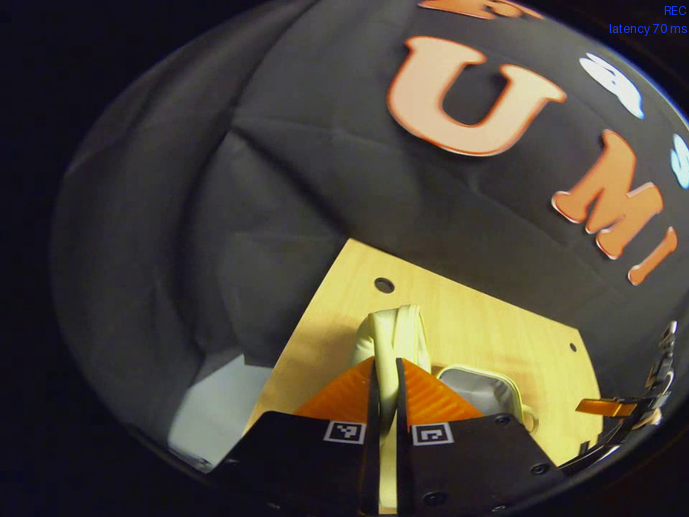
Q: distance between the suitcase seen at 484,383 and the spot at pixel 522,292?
Best guess: 0.411 meters.
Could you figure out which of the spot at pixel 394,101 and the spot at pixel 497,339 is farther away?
My answer is the spot at pixel 497,339.
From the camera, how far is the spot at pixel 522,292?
0.569 meters or so.
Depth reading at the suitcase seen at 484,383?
It's 0.337 meters away.
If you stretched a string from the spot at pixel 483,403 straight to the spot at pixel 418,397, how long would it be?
I'd say 0.430 meters.
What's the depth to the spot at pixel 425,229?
Somewhere near 0.560 meters.
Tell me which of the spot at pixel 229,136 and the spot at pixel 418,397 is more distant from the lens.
The spot at pixel 229,136 sits farther back.
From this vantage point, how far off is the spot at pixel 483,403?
Estimated at 0.320 meters.
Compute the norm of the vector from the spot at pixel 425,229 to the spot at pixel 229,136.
Roughly 0.609 meters in a straight line.
